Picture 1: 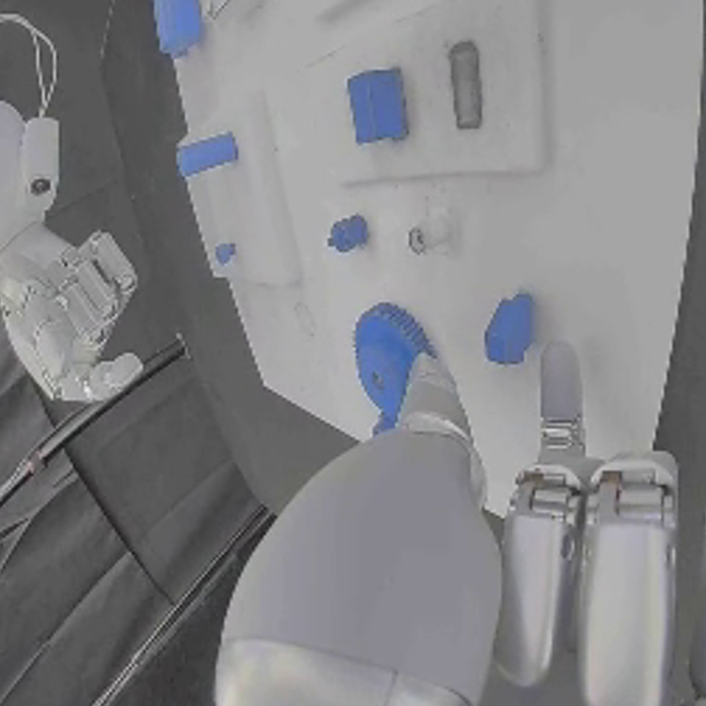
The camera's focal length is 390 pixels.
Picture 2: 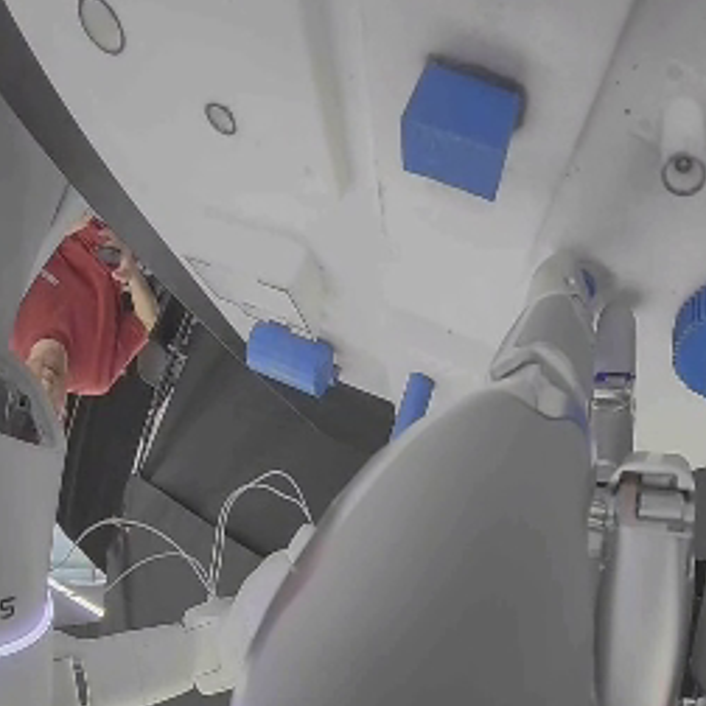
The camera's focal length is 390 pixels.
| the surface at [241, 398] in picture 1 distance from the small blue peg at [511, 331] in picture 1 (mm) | 495 |
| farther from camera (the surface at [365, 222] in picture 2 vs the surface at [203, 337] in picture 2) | surface at [203, 337] in picture 2 |
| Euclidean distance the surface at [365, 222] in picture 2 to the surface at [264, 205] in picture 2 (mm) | 48 |
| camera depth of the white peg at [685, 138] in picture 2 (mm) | 52 |
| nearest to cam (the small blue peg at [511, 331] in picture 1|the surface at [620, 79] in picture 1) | surface at [620, 79] in picture 1 |
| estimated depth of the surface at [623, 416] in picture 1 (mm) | 125 |
